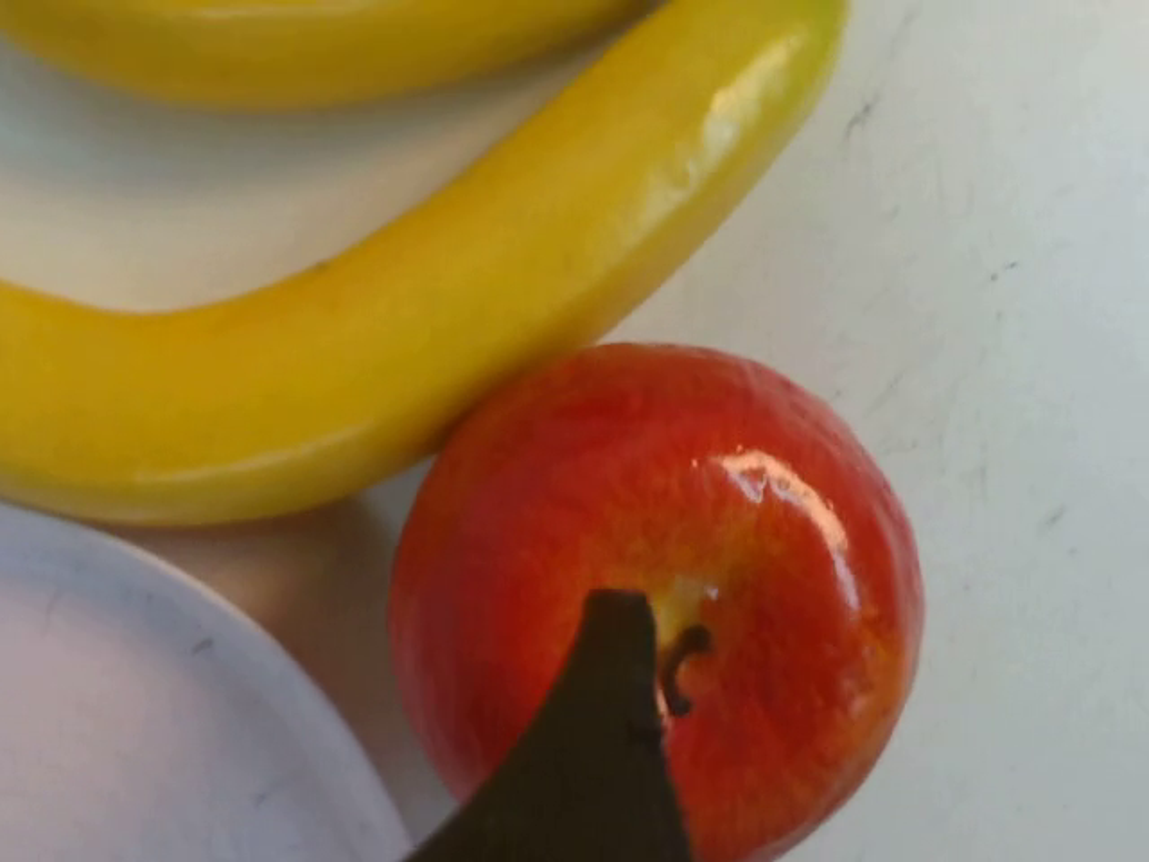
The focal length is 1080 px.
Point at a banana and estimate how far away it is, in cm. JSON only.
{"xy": [277, 399], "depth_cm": 17.0}
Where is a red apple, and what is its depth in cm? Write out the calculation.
Position in the image: (675, 474)
Edges: (408, 526), (916, 662)
Size in the image = √((916 − 408)² + (662 − 526)²) = 526 px
Real size ≈ 7.2 cm
Distance = focal length × real size ÷ size in the image = 1080 × 7.2 ÷ 526 = 14.8 cm
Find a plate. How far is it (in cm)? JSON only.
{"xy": [166, 737], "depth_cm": 20.6}
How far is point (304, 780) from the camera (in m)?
0.205
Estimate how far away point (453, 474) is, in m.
0.152
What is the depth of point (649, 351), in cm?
15.5
